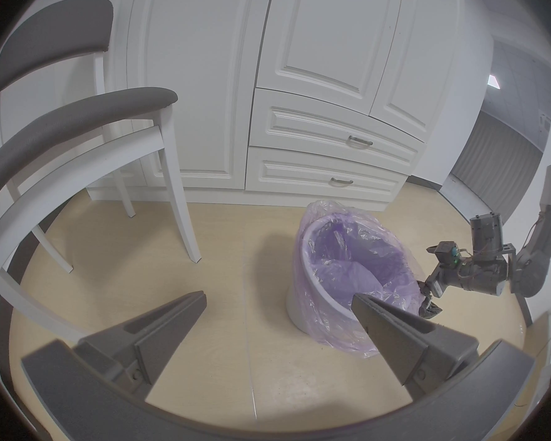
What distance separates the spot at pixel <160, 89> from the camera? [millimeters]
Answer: That's 162 mm.
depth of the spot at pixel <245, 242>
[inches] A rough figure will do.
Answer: 22 in from the camera.
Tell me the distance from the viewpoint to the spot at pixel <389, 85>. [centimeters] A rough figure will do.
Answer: 37 cm, roughly.
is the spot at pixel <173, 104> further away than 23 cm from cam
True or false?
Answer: true
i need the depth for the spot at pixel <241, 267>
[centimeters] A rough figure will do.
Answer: Maybe 48 cm.
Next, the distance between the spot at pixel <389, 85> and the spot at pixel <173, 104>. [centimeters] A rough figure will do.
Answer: Looks like 71 cm.
